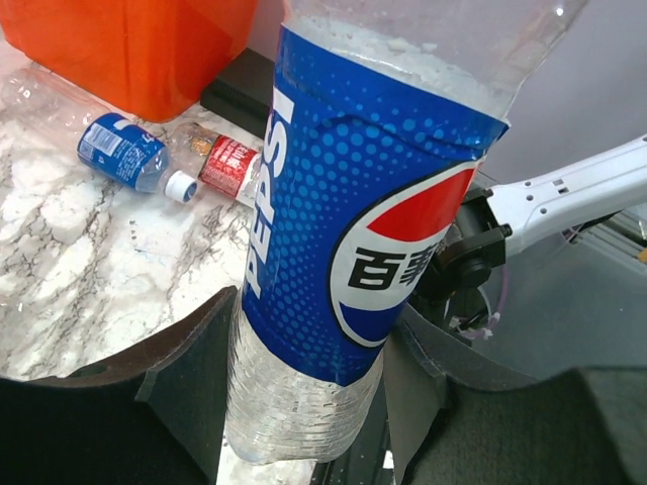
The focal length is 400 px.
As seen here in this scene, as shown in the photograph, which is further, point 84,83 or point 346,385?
point 84,83

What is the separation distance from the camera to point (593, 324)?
596 mm

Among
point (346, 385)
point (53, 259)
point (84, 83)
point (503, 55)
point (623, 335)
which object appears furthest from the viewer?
point (623, 335)

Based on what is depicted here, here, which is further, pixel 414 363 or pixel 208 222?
pixel 208 222

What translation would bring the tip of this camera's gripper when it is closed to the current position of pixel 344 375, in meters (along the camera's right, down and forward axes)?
(0.012, 0.018, -0.036)

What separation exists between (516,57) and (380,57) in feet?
0.08

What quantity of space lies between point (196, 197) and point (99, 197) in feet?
0.33

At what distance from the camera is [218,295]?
0.14 metres

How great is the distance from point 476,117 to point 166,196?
438mm

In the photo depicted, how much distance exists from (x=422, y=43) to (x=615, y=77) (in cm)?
65.4

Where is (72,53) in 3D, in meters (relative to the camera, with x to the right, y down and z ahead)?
(-0.299, -0.229, 0.460)

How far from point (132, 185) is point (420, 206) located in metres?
0.40

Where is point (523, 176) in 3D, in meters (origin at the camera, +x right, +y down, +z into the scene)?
(0.348, -0.126, 0.699)

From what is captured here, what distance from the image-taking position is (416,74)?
0.218ft

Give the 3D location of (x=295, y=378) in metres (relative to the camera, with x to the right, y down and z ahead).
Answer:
(-0.009, 0.038, 0.114)

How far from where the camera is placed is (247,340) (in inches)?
4.69

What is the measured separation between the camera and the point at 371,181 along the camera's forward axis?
76mm

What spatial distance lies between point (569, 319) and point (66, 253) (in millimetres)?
655

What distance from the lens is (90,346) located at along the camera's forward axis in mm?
344

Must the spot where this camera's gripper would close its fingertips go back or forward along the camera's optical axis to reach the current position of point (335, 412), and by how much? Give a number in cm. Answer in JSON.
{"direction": "back", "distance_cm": 2.4}

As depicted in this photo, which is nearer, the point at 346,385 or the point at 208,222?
the point at 346,385

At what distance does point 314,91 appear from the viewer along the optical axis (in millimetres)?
73

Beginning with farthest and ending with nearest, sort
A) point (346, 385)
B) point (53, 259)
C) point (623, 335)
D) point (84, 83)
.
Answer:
point (623, 335)
point (84, 83)
point (53, 259)
point (346, 385)

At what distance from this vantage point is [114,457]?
0.06 m

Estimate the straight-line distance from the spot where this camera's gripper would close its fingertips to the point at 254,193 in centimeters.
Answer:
32.1

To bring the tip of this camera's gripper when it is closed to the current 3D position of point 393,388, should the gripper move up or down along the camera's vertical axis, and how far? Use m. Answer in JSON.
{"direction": "down", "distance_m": 0.021}

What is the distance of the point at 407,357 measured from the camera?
93mm
